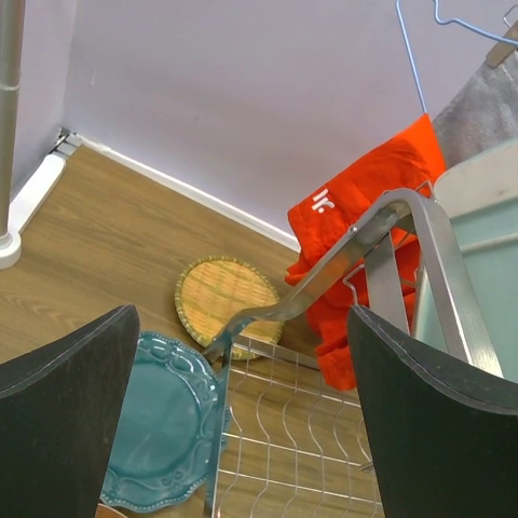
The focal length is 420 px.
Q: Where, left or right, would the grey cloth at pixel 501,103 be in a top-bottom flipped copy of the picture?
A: right
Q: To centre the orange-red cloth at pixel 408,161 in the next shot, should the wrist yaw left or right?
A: right
